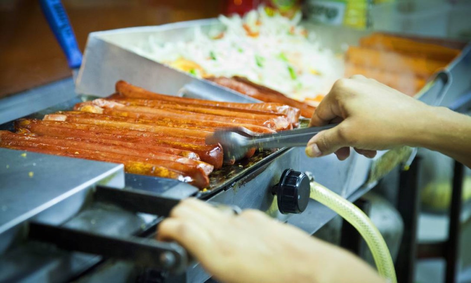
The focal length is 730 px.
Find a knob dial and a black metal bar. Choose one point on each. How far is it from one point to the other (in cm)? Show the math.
Knob dial: at (293, 192), depth ≈ 85.3 cm
Black metal bar: at (114, 247), depth ≈ 65.0 cm
Gap in the image plane ≈ 17.9 cm
Depth gap = 85.3 - 65.0 = 20.3 cm
Total distance = √(gap in the image plane² + depth gap²) = √(17.9² + 20.3²) = 27.1 cm
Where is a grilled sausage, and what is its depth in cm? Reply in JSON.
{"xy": [154, 120], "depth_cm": 95.7}
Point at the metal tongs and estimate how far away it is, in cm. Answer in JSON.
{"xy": [259, 141], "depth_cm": 85.1}
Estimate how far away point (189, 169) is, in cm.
78.9
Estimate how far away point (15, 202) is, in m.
0.699
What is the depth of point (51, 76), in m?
1.335
